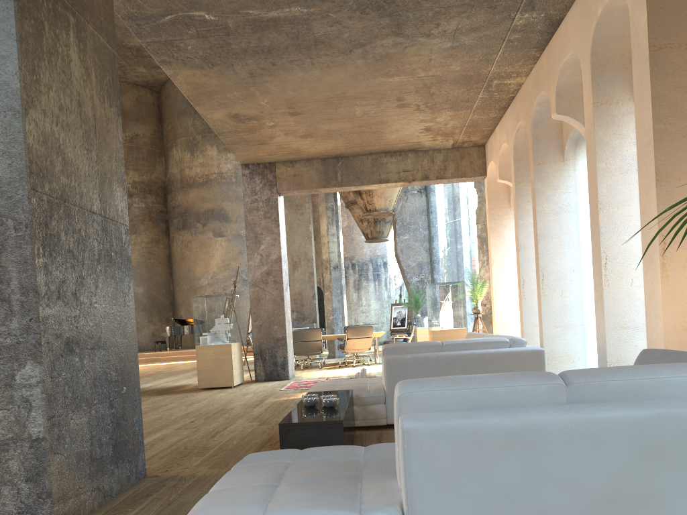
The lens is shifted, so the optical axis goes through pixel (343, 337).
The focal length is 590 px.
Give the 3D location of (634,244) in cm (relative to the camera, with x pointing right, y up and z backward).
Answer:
(264, 84, -536)

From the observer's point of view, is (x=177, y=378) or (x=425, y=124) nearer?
(x=425, y=124)

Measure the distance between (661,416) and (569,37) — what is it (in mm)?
5386

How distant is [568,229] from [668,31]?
3247mm

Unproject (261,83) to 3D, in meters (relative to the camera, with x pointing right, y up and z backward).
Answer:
(-0.97, 3.03, -7.04)

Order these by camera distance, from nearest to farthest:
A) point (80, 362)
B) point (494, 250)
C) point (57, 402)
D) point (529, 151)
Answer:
point (57, 402), point (80, 362), point (529, 151), point (494, 250)

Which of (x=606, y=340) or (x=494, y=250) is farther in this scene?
(x=494, y=250)

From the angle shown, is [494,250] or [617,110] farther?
[494,250]

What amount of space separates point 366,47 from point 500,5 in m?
1.43

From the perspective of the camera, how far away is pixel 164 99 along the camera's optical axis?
24929 millimetres

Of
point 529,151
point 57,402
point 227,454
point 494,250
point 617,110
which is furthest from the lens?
point 494,250

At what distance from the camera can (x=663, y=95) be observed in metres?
4.26

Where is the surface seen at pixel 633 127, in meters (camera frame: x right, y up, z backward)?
(2.62, 1.90, -5.33)

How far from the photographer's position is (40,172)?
9.29 ft

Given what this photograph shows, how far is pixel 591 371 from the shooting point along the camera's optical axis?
6.07ft

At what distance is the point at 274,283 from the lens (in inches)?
410

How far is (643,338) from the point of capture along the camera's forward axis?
5.37 m

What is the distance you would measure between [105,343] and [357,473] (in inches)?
77.2

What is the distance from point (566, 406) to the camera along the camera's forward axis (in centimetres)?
175

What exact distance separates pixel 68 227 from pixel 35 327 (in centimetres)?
62

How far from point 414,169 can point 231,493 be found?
9.07 meters

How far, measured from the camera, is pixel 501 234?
1024 centimetres

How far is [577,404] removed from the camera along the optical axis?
69.5 inches
